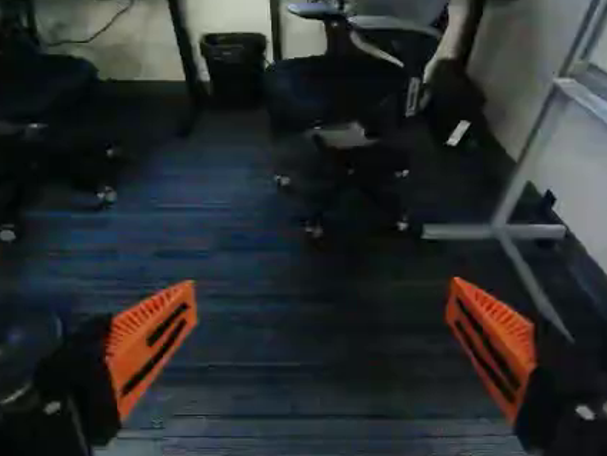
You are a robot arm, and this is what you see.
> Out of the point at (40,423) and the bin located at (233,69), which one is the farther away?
The bin located at (233,69), it's more distant.
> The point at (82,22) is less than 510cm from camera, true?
yes
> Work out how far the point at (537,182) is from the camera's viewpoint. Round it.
143cm from the camera.
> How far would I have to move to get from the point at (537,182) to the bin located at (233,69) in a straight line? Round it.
Roughly 170cm.
